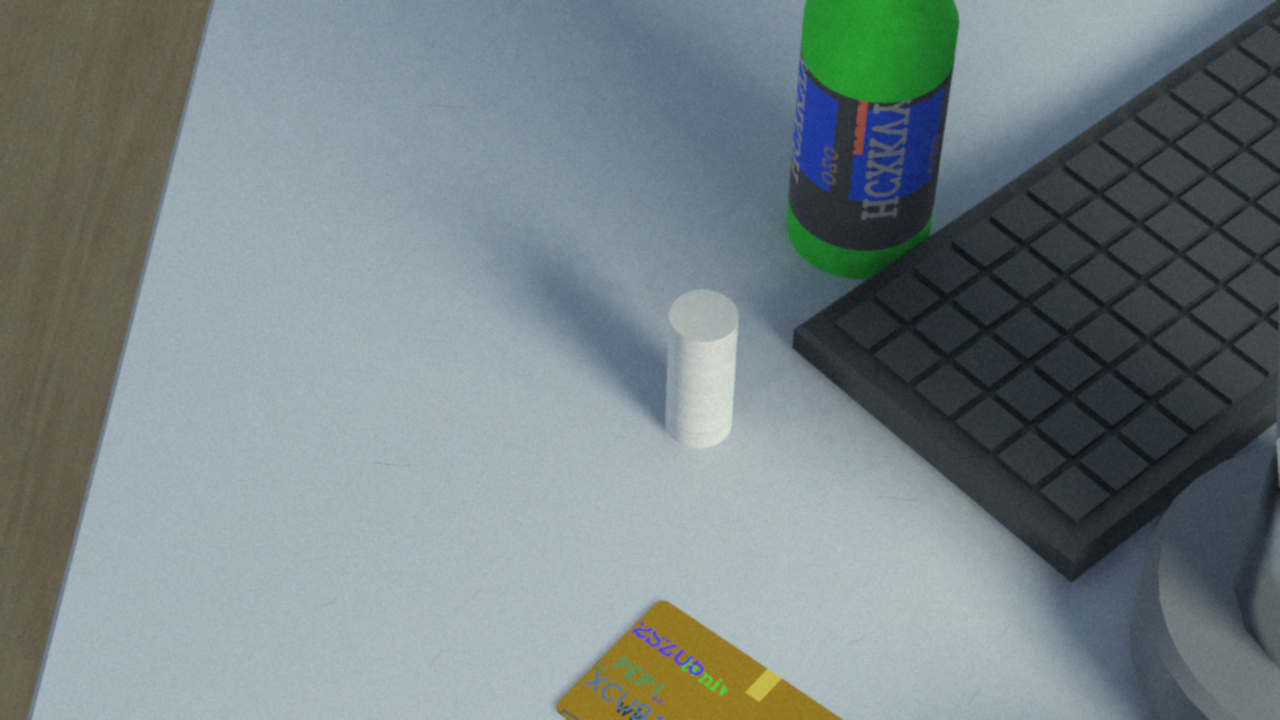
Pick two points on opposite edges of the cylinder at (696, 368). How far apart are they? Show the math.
True span ≈ 2.2 cm
Opposite edges: (667, 367), (734, 370)
Span in pixels = √((734 - 667)² + (370 - 367)²) = 67 px
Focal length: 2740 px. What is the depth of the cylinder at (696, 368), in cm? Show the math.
Depth = focal length · true span / span in pixels = 2740 · 2.2 / 67 = 90.0 cm
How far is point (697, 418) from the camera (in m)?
0.90
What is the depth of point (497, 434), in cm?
91.5
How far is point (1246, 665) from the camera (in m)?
0.82
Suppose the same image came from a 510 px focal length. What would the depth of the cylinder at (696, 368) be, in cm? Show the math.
Depth = focal length · true span / span in pixels = 510 · 2.2 / 67 = 16.7 cm
